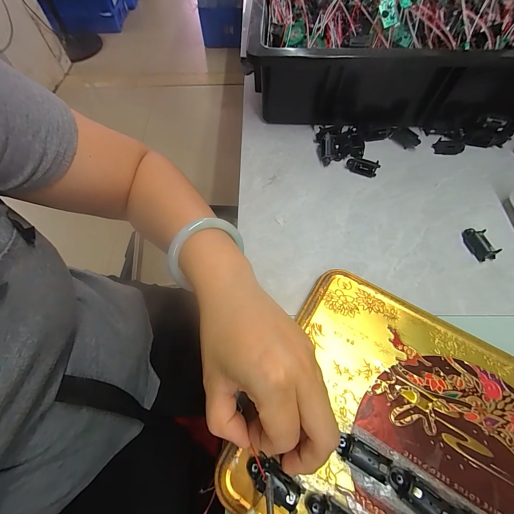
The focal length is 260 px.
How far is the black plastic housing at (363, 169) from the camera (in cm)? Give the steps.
Edges: (346, 161), (380, 167)
True span ≈ 4.0 cm
Span in pixels = √((380 − 346)² + (167 − 161)²) = 35 px
Distance from the camera = focal length × true span / span in pixels = 260 × 4.0 / 35 = 29.7 cm
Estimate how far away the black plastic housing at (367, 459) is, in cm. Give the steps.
Edges: (339, 442), (389, 472)
True span ≈ 3.8 cm
Span in pixels = √((389 − 339)² + (472 − 442)²) = 58 px
Distance from the camera = focal length × true span / span in pixels = 260 × 3.8 / 58 = 17.0 cm
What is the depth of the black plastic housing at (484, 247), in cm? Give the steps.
Edges: (467, 228), (493, 259)
True span ≈ 4.0 cm
Span in pixels = √((493 − 467)² + (259 − 228)²) = 40 px
Distance from the camera = focal length × true span / span in pixels = 260 × 4.0 / 40 = 26.0 cm
